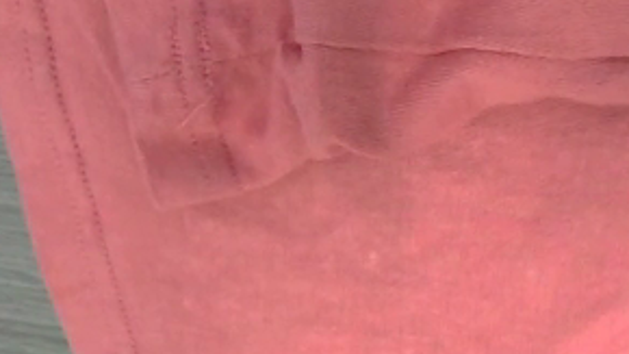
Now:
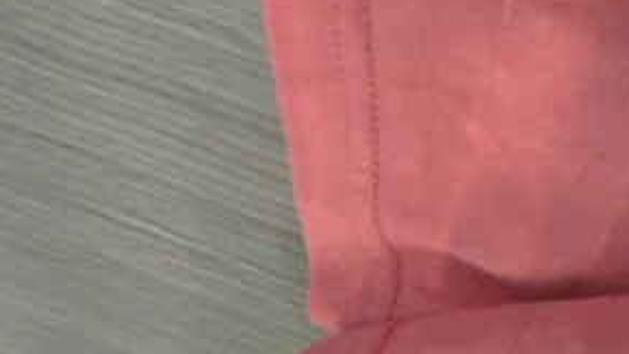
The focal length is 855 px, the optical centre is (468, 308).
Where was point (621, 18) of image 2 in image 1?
[252, 212]
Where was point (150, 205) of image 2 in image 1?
out of view
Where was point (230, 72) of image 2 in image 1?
[23, 301]
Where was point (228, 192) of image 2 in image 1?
out of view
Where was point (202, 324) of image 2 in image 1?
out of view
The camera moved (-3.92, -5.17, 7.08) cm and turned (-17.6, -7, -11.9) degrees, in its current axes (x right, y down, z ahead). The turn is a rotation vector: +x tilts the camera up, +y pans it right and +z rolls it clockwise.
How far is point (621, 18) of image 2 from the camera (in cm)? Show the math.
Match in image 1: (252, 212)
Lens distortion: small
Without the rotation = (252, 212) rotated by (17.6, 7, 11.9) degrees = (400, -102)
Parallax in x = 400 − 621 = -221 px
Pixels from centre = 400 − 468 = -68 px
Depth = (focal length × move right − pixels from centre × move ahead) ÷ parallax = (855 × (-3.92) − (-68) × 7.08) ÷ (-221) = (-3351.6 − (-481.44)) ÷ (-221) = -2870.16 ÷ (-221) = 13.0 cm
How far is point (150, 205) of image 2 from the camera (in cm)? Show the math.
Match in image 1: out of view, so can't triangulate
Estimated depth ≈ 19.8 cm
